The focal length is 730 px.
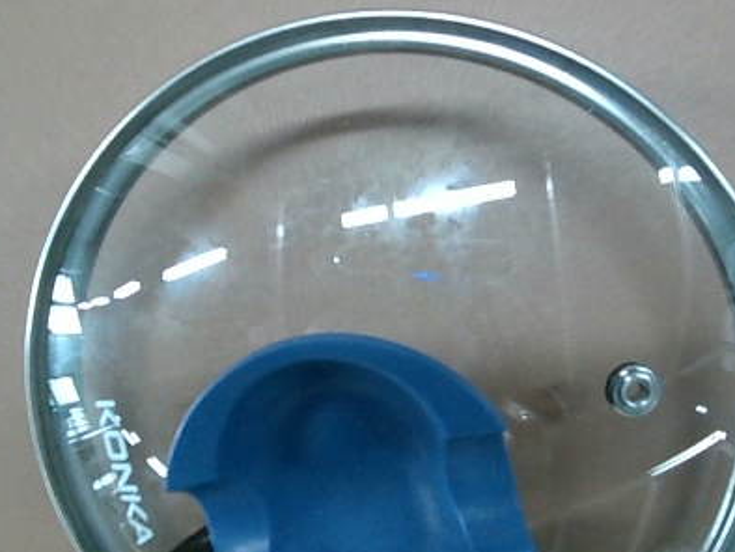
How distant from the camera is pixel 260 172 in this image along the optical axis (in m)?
0.186

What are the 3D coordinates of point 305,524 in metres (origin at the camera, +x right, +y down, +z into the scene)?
(-0.010, 0.040, 0.118)

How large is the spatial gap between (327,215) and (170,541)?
3.55 inches

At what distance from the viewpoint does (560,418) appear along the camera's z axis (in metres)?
0.181

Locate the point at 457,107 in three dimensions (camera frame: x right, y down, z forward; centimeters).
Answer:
(2.3, -4.3, 18.2)

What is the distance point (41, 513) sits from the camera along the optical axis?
208 millimetres

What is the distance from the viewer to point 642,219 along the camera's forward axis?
179 millimetres

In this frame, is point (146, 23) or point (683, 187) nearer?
point (683, 187)

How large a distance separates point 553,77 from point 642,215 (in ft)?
0.142

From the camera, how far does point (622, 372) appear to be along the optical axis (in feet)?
0.590

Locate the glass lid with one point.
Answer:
(418, 237)

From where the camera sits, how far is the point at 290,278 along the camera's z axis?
18.6cm

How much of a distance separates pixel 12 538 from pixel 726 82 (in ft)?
0.762

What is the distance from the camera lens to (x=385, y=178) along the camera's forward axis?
0.598ft

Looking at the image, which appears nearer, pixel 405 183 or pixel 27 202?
pixel 405 183

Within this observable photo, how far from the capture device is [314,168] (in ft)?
0.606

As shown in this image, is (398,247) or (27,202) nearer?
(398,247)

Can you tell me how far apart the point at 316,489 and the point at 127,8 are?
0.490ft
